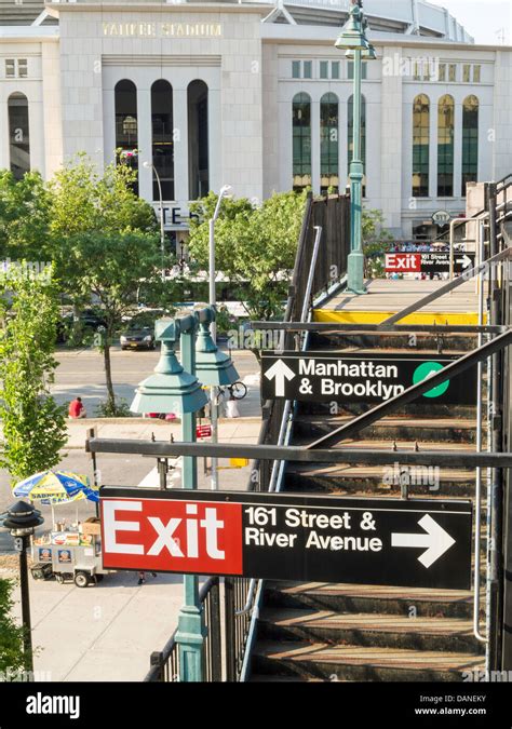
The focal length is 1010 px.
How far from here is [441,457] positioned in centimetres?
509

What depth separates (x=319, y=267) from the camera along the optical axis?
12.9 meters

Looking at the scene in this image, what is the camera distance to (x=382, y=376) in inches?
269

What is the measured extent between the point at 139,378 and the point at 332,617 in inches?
1332

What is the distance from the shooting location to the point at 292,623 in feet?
27.0

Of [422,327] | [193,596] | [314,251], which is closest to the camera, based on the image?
[193,596]

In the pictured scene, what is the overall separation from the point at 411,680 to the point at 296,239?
26.1 m

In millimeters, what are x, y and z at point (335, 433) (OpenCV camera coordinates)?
(419, 365, 5355)

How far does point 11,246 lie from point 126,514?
39.6 meters

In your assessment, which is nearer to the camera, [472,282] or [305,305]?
[305,305]

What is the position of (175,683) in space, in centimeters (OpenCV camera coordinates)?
(-44, 175, 555)

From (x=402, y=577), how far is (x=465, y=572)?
1.05ft

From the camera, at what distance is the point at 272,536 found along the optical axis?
541 cm

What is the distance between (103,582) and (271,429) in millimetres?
11619

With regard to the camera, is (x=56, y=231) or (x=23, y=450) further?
(x=56, y=231)

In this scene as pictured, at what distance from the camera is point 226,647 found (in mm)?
7875

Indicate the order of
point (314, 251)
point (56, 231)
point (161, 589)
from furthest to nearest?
1. point (56, 231)
2. point (161, 589)
3. point (314, 251)

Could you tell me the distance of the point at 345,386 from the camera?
22.5 ft

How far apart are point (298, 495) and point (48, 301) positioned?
16487 mm

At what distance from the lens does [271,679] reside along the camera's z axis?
798 cm

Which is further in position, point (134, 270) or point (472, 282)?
point (134, 270)

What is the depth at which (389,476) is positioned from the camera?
934cm

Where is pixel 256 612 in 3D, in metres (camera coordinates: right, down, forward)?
(0.00, 2.04, 8.31)
